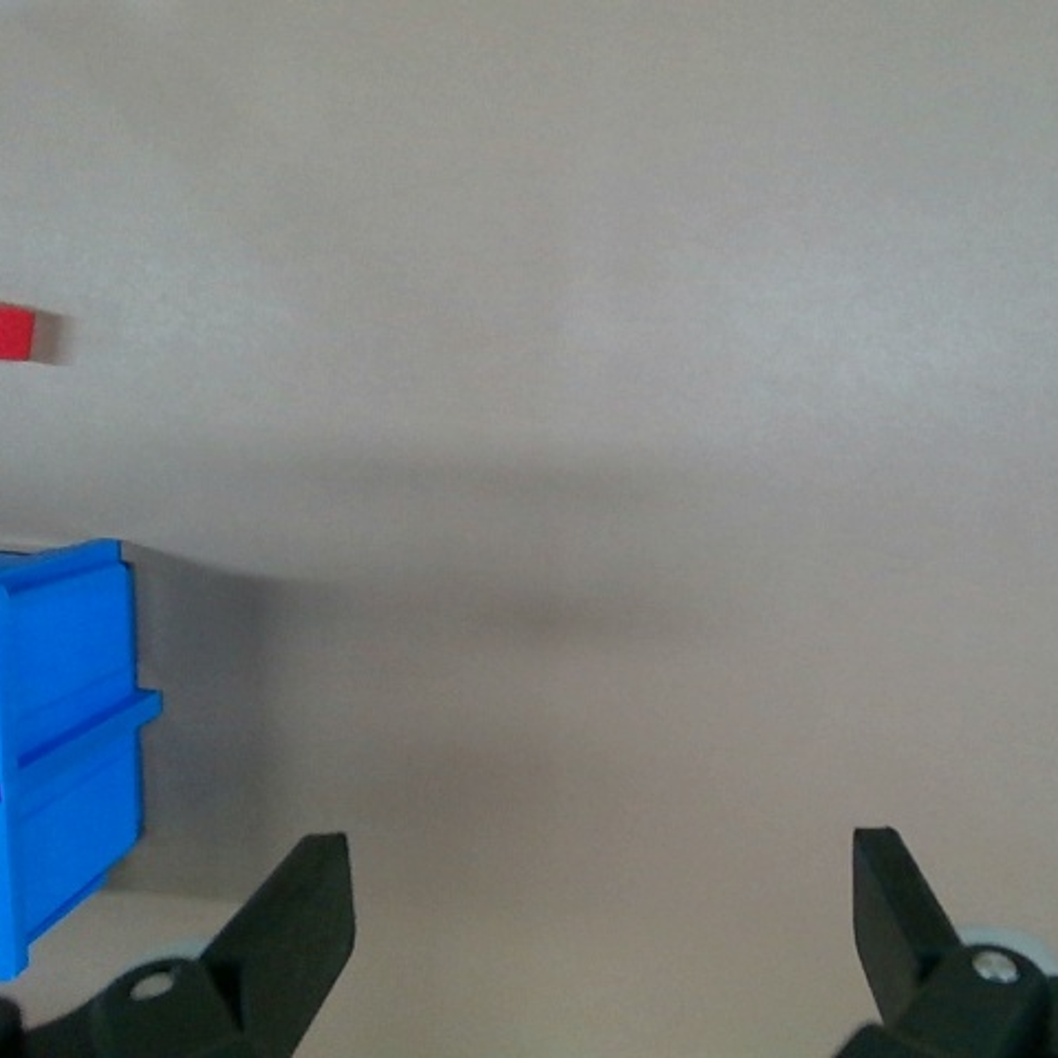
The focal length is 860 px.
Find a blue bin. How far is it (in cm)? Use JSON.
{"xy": [49, 710], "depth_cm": 54.5}
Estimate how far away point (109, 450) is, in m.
0.613
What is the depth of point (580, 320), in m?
0.582
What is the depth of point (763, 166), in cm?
55.9
